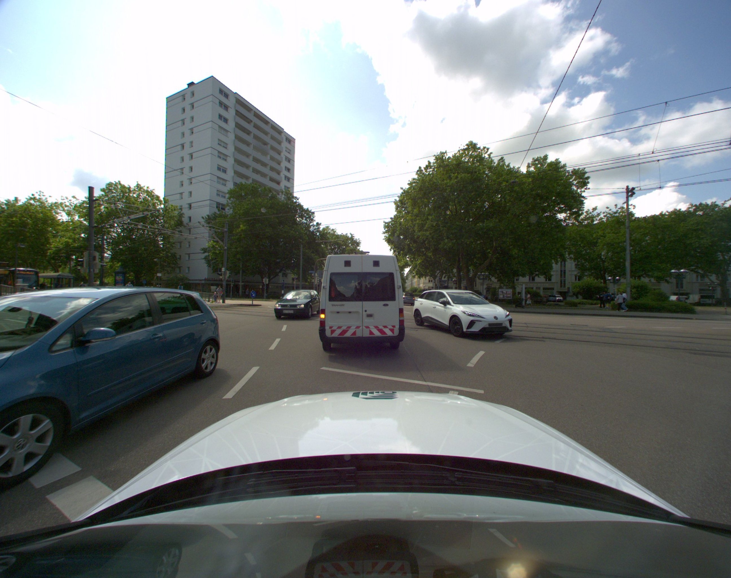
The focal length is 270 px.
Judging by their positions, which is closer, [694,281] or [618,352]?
[618,352]

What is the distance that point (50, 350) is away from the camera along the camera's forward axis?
2.55 metres

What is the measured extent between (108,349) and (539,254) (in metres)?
30.5

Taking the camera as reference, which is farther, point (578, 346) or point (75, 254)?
point (75, 254)

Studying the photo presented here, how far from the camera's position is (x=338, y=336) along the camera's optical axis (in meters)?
6.00

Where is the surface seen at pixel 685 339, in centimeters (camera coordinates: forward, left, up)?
(856, -986, -162)

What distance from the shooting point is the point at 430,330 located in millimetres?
9943

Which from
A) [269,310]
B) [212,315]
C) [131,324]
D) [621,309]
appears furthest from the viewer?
[621,309]

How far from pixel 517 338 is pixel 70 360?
956 centimetres

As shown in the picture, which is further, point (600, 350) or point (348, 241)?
point (348, 241)

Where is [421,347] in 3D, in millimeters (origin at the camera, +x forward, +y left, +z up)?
(6887, -1285, -1485)

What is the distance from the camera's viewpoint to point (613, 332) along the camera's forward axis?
1004 centimetres

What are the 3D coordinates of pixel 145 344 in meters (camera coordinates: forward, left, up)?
(3.39, 2.79, -0.69)

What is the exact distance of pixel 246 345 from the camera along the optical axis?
732 cm

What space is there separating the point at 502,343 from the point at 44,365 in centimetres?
844

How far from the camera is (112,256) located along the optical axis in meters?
52.9

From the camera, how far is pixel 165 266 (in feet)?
182

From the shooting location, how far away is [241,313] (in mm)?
16326

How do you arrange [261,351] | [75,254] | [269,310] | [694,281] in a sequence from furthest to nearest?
[694,281] → [75,254] → [269,310] → [261,351]

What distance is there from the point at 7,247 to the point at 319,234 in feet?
190

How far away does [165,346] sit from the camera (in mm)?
3697

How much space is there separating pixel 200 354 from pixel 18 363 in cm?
231

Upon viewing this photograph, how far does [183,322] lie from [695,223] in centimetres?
6675
